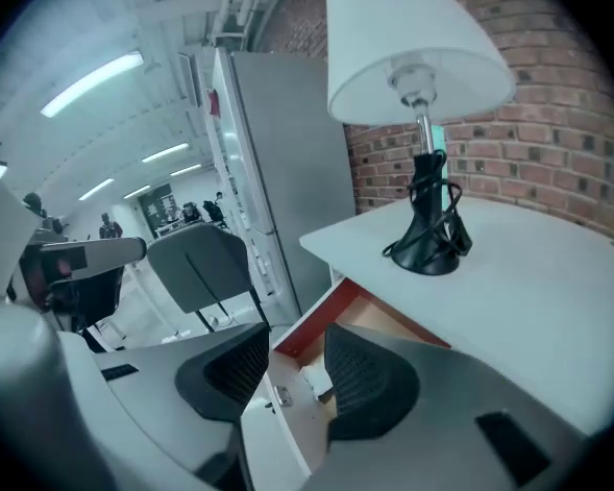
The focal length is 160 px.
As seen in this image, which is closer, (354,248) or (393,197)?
(354,248)

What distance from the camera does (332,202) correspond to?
0.79 metres

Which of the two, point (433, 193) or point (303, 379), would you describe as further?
point (303, 379)

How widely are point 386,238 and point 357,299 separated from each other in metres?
0.23

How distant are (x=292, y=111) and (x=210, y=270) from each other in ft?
2.53

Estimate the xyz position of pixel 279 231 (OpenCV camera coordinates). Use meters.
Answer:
(-0.120, -0.060, 0.691)

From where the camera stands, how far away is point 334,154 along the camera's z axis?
72.4cm

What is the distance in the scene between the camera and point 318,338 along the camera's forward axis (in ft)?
1.37

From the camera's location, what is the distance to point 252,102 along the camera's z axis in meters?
0.48

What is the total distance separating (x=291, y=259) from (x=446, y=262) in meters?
0.65

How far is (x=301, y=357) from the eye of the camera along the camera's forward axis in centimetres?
39.8

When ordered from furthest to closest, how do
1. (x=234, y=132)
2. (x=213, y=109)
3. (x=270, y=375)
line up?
(x=213, y=109) → (x=234, y=132) → (x=270, y=375)

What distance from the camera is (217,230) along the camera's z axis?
0.55 m

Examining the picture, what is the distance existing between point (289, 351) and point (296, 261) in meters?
0.45

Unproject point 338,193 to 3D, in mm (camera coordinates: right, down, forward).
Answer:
(165, -273, 797)

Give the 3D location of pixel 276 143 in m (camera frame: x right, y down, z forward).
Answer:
(-0.121, -0.422, 0.576)

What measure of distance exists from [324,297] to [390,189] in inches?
25.56

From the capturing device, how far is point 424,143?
144 millimetres

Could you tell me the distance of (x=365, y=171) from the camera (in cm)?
80.3

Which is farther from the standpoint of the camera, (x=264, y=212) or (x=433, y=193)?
(x=264, y=212)

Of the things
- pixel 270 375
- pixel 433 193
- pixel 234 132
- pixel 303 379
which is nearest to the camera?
pixel 433 193

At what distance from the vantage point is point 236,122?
0.47 m

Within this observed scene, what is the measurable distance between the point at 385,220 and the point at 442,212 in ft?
0.70
